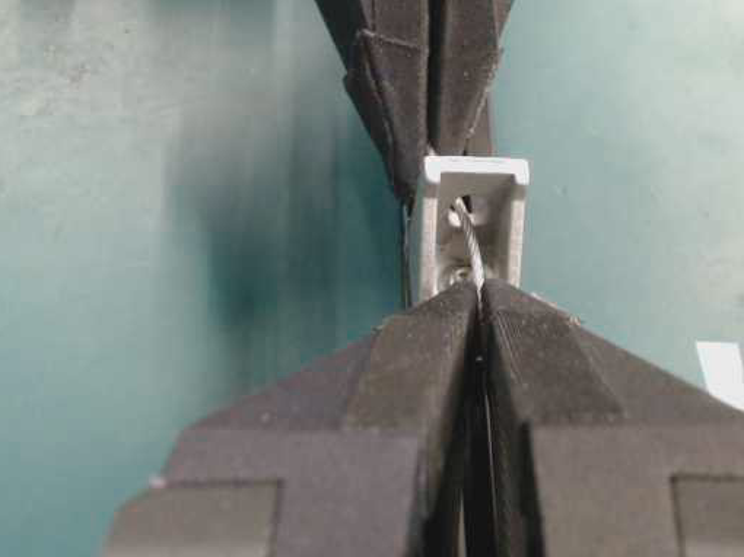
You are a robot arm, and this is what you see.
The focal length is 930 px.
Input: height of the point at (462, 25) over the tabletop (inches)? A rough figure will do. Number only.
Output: 3
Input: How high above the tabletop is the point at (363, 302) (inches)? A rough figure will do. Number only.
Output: 0
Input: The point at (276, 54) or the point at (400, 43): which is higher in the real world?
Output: point at (400, 43)
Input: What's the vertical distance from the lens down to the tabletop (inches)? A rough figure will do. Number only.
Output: 8
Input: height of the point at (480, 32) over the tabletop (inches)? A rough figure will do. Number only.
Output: 3
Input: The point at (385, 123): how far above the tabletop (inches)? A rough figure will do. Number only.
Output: 2
